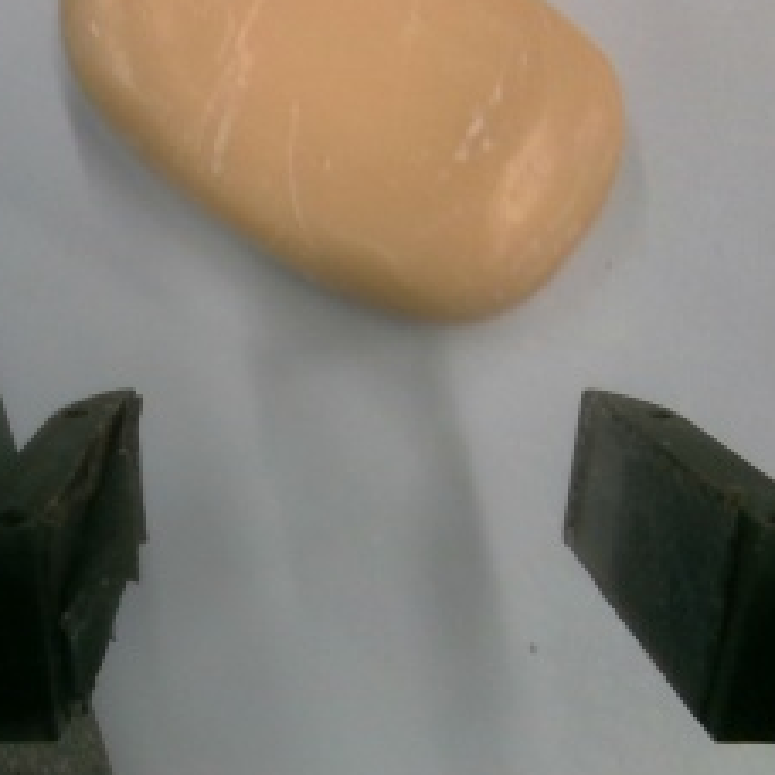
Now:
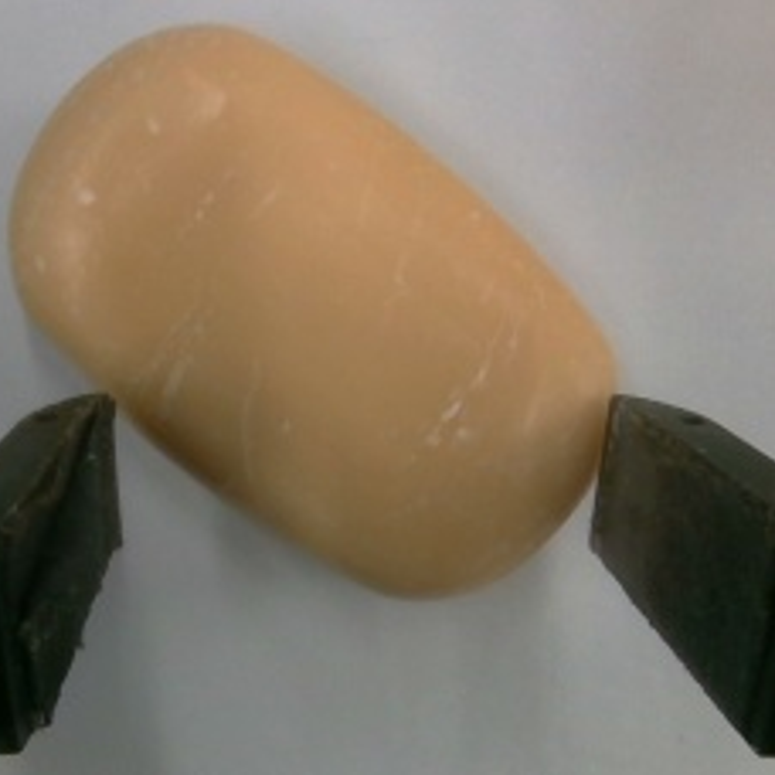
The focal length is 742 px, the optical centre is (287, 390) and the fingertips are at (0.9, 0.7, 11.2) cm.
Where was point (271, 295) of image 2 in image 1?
[304, 38]
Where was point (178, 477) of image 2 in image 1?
[224, 246]
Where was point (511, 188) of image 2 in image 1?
out of view
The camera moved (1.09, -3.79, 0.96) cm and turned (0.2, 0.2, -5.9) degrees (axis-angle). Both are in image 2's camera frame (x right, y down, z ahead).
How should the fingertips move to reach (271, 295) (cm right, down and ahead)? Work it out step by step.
In image 1: (304, 38)
Lens distortion: small
Corrected for the turn = (304, 38) rotated by (-0.2, -0.2, 5.9) degrees = (337, 45)
Shift in y = 45 - 295 = -250 px
Pixels from centre = 45 - 390 = -345 px
Depth = (focal length × move down - pixels from centre × move ahead) / shift = (742 × (-3.79) - (-345) × 0.96) / (-250) = (-2812.18 - (-331.2)) / (-250) = -2480.98 / (-250) = 9.9 cm
Right of the camera = (x - centre x) × depth / focal length = (271 - 287) × 9.9 / 742 = -0.2 cm
Down from the camera = (y - centre y) × depth / focal length = (295 - 390) × 9.9 / 742 = -1.3 cm
Offset = (right, down, depth) - fingertips = (-0.2, -1.3, 9.9) - (0.9, 0.7, 11.2) = (-1.1, -2.0, -1.3) cm
Would the fingertips close on that exact spot? no
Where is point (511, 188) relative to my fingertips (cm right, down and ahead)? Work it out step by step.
In image 1: out of view, so can't triangulate
Depth by eye ≈ 12.0 cm
Right of the camera = (x - centre x) × depth / focal length = (511 - 287) × 12.0 / 742 = 3.6 cm
Down from the camera = (y - centre y) × depth / focal length = (188 - 390) × 12.0 / 742 = -3.3 cm
Offset = (right, down, depth) - fingertips = (3.6, -3.3, 12.0) - (0.9, 0.7, 11.2) = (2.7, -4.0, 0.8) cm
Would the fingertips close on that exact spot? no
